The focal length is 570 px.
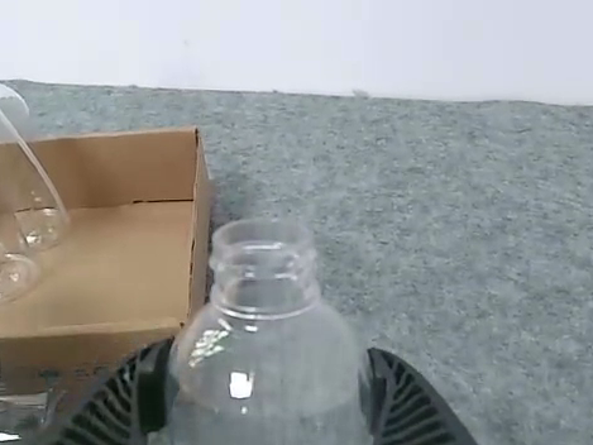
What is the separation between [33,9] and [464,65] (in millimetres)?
294

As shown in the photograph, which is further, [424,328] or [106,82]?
[106,82]

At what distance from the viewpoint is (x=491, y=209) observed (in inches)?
12.14

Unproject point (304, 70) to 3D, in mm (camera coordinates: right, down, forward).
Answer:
(5, -102, 390)

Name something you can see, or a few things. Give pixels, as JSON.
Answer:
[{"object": "upright open-necked bottle", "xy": [261, 368]}]

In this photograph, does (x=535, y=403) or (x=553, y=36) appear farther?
(x=553, y=36)

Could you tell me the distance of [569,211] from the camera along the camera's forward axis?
30.3 centimetres

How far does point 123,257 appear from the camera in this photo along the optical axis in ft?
0.99

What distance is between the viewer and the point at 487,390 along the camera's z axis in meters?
0.24

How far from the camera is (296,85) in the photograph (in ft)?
1.30

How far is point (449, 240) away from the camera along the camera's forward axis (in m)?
0.30

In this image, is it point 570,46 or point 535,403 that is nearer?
point 535,403

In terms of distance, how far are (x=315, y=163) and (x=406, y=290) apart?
0.10 meters

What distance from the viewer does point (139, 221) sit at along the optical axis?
1.040 feet

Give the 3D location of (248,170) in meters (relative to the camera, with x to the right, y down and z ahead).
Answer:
(-0.029, -0.032, 0.347)

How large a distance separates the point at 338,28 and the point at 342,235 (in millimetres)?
143

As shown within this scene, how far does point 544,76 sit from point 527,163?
0.219 ft

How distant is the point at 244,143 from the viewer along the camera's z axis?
36.5 cm
